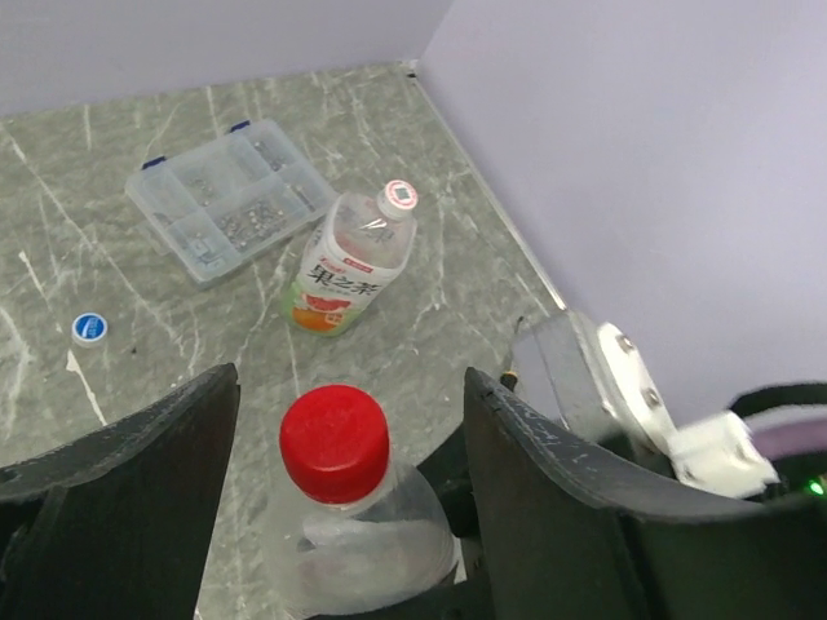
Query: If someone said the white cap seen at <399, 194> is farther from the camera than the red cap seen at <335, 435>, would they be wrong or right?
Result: Right.
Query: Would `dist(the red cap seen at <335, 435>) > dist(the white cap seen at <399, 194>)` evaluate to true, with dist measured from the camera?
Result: No.
